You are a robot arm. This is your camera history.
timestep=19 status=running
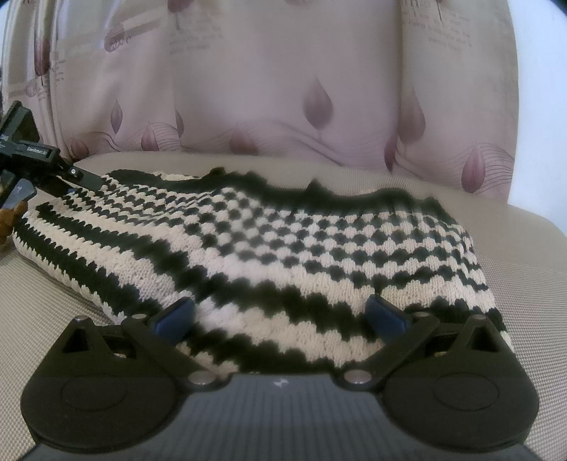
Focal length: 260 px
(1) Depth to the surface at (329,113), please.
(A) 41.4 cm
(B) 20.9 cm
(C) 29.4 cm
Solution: (A)
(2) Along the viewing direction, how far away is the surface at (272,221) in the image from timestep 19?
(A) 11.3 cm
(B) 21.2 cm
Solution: (B)
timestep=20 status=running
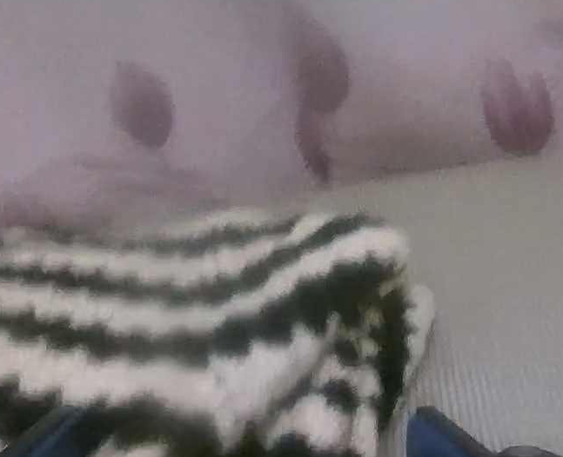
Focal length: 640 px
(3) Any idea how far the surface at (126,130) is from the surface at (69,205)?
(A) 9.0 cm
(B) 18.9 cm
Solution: (A)
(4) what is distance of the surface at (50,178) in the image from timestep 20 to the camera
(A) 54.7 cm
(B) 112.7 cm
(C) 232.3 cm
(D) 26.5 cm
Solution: (A)
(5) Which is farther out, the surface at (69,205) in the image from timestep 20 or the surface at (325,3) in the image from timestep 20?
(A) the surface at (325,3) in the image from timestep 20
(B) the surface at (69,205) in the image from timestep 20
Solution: (B)
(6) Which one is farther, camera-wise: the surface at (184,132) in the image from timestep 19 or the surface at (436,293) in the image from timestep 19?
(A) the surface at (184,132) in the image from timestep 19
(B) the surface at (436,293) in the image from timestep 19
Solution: (A)
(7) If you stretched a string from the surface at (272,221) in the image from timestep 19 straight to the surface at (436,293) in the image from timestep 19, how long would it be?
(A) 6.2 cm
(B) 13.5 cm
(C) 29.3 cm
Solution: (B)
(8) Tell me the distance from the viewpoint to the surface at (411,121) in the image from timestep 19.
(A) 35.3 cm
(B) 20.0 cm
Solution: (A)
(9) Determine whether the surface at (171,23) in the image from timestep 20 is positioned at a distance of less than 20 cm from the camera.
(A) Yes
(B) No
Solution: (B)
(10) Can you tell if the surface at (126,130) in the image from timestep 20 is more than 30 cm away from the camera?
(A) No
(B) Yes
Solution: (B)
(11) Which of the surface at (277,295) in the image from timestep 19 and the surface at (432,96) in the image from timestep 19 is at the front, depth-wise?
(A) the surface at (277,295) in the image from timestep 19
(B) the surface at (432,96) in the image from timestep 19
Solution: (A)
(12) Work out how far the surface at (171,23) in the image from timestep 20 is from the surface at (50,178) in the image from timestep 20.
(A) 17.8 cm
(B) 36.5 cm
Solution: (A)
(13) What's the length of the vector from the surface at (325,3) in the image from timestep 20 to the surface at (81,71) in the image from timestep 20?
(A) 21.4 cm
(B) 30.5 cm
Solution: (A)
